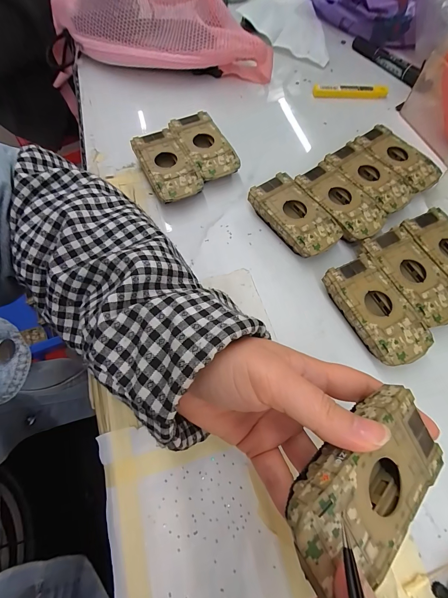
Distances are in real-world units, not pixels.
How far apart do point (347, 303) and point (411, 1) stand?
48.0 centimetres

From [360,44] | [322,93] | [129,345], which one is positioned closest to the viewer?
[129,345]

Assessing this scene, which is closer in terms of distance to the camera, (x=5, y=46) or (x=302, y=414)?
(x=302, y=414)

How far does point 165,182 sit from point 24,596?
0.36 m

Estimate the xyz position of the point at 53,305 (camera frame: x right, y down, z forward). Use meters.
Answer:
(-0.118, 0.004, 0.200)

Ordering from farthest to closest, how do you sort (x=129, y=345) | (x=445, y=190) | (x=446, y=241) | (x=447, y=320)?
(x=445, y=190) > (x=446, y=241) > (x=447, y=320) > (x=129, y=345)

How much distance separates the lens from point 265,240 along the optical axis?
0.30 metres

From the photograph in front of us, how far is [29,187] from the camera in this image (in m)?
0.22

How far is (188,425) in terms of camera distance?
18.9 cm

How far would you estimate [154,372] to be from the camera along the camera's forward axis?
14.7 cm

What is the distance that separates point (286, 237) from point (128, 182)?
0.19m

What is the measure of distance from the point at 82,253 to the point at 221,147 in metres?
0.20

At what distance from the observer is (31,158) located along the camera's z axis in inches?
8.94

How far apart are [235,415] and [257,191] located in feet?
0.71

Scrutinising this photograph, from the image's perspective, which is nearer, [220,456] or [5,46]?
[220,456]

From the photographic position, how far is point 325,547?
11.7 centimetres

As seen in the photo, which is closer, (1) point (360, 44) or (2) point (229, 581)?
(2) point (229, 581)

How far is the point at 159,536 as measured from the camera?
19.7 centimetres

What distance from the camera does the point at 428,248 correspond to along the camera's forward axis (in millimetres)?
276

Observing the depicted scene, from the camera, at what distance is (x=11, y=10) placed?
0.47m

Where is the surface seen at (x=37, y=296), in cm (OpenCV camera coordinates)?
(-14.2, -0.2, 22.0)

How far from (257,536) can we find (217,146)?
1.168ft

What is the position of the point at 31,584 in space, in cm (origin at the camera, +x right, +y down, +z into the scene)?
(-14.5, 21.5, 21.8)
